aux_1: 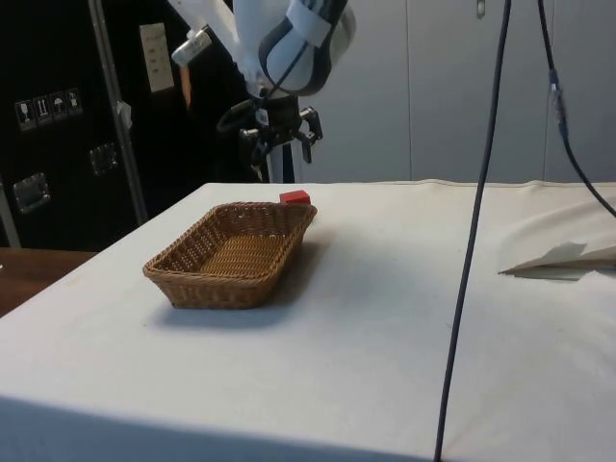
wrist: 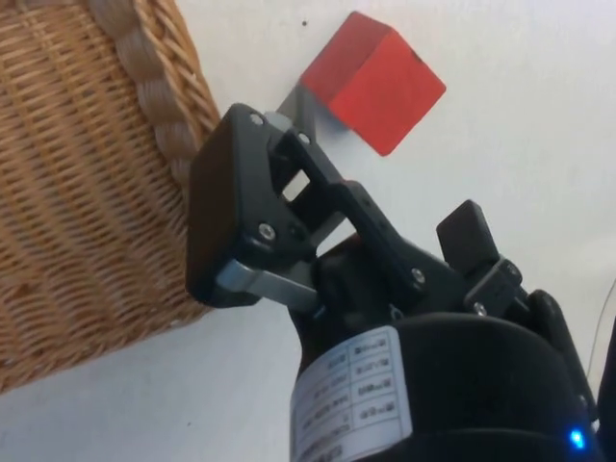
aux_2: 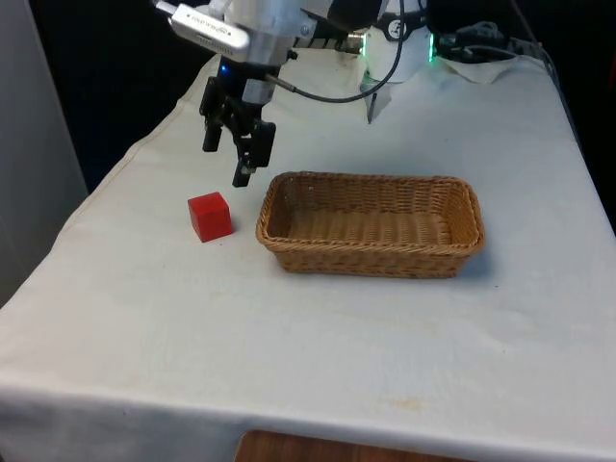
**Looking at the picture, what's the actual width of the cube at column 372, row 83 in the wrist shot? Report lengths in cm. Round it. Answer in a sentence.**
The cube at column 372, row 83 in the wrist shot measures 7 cm across.

